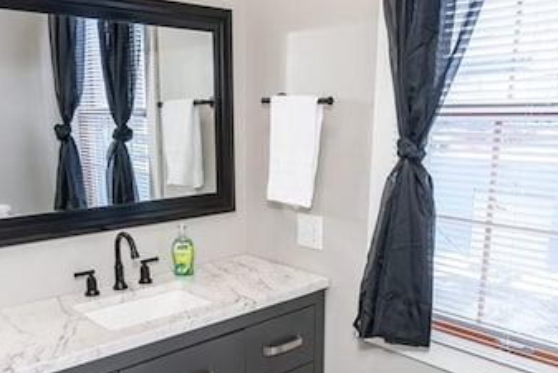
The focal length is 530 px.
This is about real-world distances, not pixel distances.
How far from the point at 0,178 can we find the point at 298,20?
121cm

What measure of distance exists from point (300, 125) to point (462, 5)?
683 mm

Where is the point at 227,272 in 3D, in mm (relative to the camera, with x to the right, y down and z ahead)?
(-213, 357, 2157)

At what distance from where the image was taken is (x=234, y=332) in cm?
176

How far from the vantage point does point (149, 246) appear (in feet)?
6.87

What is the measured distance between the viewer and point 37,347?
140cm

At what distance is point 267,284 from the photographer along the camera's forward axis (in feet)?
6.53

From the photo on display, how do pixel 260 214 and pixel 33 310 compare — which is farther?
pixel 260 214

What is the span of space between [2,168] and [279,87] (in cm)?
108

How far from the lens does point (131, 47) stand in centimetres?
199

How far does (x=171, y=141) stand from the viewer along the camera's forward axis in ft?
7.02

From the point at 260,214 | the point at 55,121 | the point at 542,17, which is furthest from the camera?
the point at 260,214

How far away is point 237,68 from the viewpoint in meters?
2.33

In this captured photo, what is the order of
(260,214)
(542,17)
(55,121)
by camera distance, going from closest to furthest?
(542,17), (55,121), (260,214)

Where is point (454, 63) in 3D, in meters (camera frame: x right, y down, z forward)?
(0.50, -0.35, 1.60)

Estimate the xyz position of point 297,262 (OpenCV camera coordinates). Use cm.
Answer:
(7, 32, 219)

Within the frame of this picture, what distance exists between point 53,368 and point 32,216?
0.62 metres

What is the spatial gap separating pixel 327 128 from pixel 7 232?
1.17 m

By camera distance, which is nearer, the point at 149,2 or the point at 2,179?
the point at 2,179

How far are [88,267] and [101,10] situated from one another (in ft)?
2.96

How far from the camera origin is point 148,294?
1950mm

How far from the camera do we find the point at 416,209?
1.68 m

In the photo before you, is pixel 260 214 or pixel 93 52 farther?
pixel 260 214
